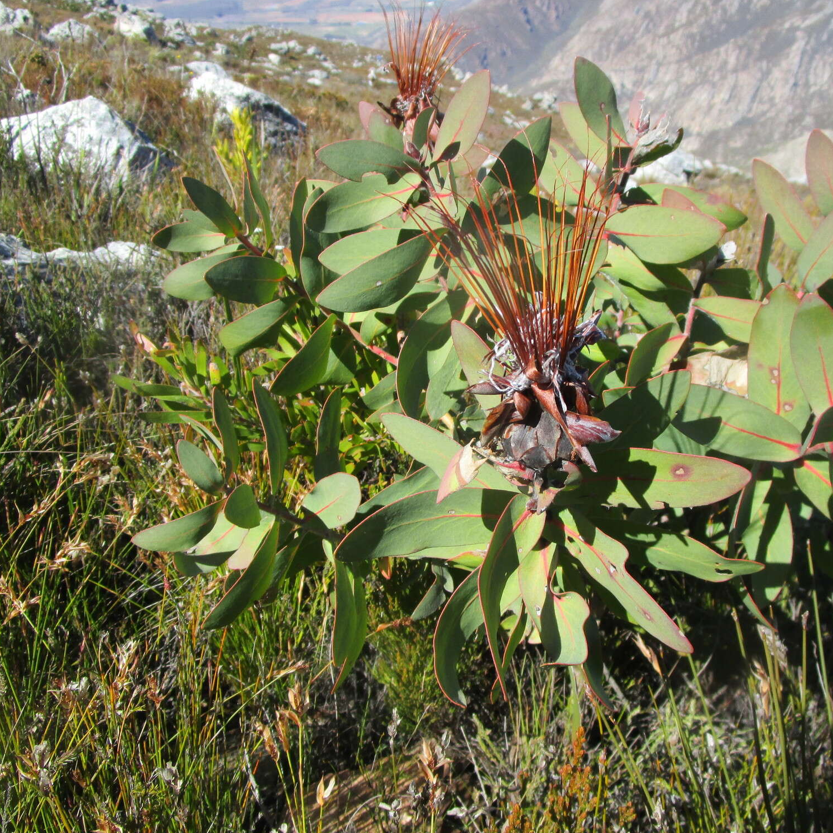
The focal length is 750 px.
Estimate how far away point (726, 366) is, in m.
0.801
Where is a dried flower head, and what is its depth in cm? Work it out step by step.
Location: (533, 324)
Opposite edges: (524, 199), (547, 501)
Size in pixels = √((547 − 524)² + (501 − 199)²) = 303 px
Physical size ≈ 17.9 cm
Depth = focal length × physical size / size in pixels = 750 × 17.9 / 303 = 44.3 cm
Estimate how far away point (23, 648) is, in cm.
69.8
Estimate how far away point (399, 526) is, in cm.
52.6
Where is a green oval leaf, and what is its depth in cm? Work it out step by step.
Location: (423, 523)
Opposite edges: (335, 551), (510, 498)
Size in pixels = √((510 − 335)² + (551 − 498)²) = 183 px
Physical size ≈ 12.9 cm
Depth = focal length × physical size / size in pixels = 750 × 12.9 / 183 = 52.9 cm
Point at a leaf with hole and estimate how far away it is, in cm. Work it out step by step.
Location: (660, 478)
Opposite edges: (581, 478), (748, 480)
Size in pixels = √((748 − 581)² + (480 − 478)²) = 167 px
Physical size ≈ 11.6 cm
Depth = focal length × physical size / size in pixels = 750 × 11.6 / 167 = 52.1 cm
